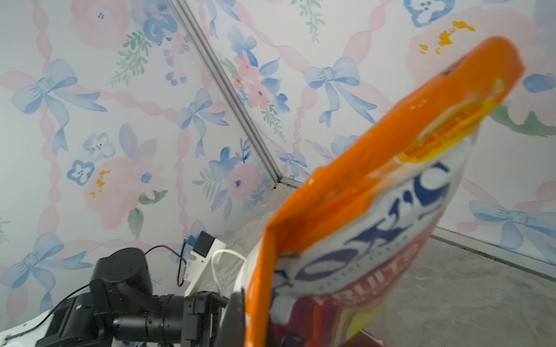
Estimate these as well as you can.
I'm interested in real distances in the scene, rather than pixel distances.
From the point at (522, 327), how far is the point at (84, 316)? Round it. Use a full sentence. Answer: distance from the point at (522, 327) to the point at (84, 316) is roughly 66 cm
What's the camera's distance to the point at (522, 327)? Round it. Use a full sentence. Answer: The distance between the lens and the point at (522, 327) is 52 cm.
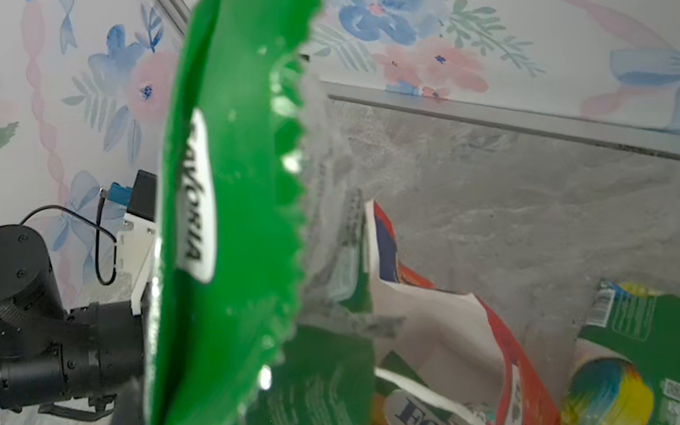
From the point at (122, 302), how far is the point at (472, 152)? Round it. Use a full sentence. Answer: distance from the point at (122, 302) to the point at (472, 152) is roughly 49 cm
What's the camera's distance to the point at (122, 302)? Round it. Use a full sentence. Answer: The distance between the lens and the point at (122, 302) is 36 cm.
